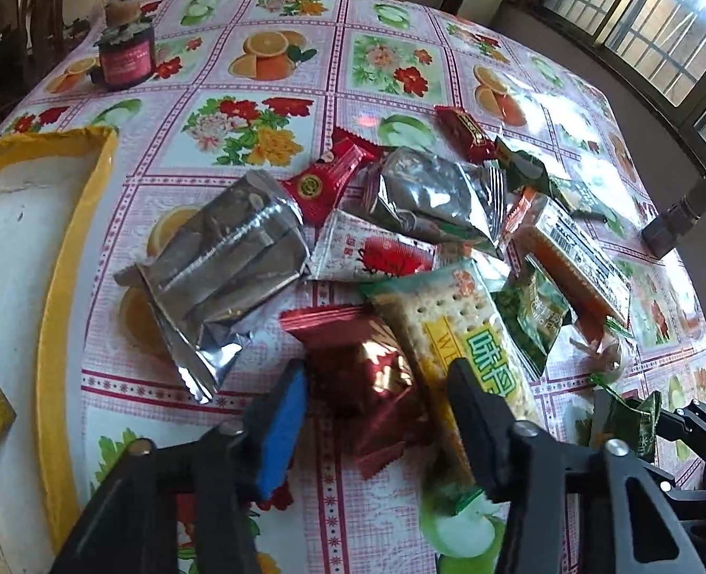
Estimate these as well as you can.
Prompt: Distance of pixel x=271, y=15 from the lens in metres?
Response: 0.263 metres.

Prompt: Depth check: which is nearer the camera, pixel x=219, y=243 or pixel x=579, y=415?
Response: Pixel x=219, y=243.

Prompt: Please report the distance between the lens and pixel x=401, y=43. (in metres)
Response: 0.275 metres.

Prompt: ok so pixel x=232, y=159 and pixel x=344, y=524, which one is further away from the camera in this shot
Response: Pixel x=232, y=159.

